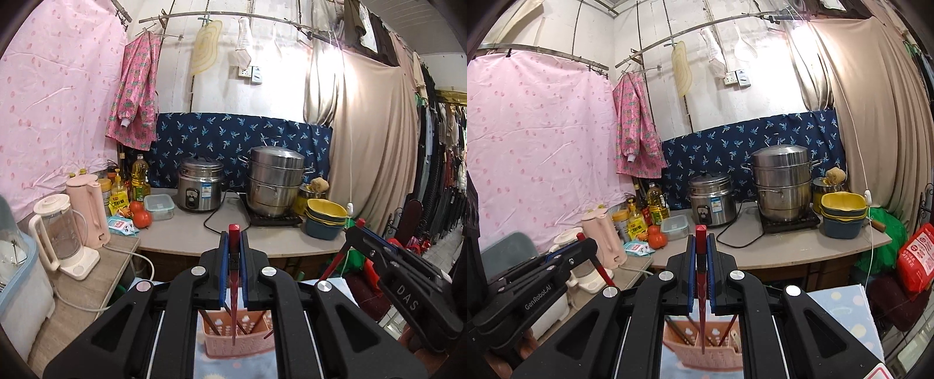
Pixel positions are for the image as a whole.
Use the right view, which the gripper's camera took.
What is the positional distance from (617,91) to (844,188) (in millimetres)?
1608

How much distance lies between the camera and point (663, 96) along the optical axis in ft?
3.87

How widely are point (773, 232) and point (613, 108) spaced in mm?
1254

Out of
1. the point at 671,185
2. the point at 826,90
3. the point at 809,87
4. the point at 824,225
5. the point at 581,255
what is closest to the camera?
the point at 581,255

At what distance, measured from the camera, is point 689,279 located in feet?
0.26

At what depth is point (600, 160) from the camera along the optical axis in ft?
3.24

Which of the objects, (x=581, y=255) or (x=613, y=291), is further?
(x=581, y=255)

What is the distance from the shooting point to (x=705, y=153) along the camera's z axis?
1.13 meters

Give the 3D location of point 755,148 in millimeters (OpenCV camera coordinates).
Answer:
(322, -288, 1034)

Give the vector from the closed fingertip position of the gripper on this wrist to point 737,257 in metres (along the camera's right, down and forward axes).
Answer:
(0.140, 0.205, 0.539)

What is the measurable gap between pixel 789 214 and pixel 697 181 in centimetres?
47.6

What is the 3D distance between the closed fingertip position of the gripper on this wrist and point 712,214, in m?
0.79

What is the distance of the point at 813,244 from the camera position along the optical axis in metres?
0.61

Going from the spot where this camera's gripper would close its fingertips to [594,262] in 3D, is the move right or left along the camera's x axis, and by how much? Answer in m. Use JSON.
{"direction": "left", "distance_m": 0.106}

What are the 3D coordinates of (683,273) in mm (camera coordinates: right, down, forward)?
(-9, 38, 82)

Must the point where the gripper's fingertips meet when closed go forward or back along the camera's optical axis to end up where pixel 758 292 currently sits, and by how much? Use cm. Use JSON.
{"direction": "back", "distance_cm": 6.3}

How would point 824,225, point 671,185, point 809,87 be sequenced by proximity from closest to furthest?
point 824,225, point 809,87, point 671,185

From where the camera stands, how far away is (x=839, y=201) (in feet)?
2.17

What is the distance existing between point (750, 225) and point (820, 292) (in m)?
0.53

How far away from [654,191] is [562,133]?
631 millimetres

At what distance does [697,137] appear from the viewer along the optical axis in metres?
1.10

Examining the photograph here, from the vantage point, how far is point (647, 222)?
110.0 centimetres

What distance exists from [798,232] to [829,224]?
0.16 m

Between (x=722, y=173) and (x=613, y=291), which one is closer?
(x=613, y=291)

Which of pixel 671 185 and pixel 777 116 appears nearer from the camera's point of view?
pixel 777 116

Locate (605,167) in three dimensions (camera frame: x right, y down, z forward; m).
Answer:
(-0.610, -0.181, 1.021)

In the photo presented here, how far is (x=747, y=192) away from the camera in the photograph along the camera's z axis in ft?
3.85
